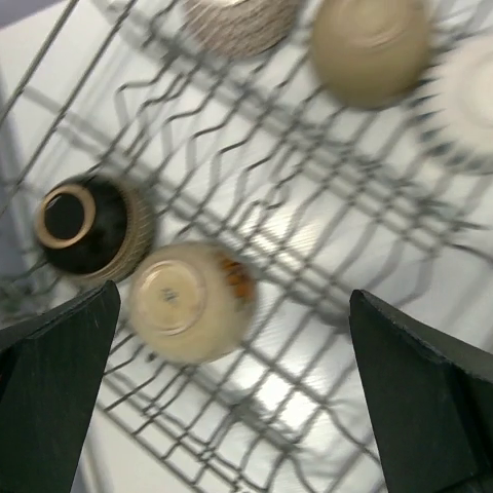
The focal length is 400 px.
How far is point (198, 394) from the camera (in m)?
0.393
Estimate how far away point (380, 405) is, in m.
0.114
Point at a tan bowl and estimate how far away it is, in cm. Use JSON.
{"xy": [370, 45], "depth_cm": 31.3}
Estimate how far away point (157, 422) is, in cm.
40.0
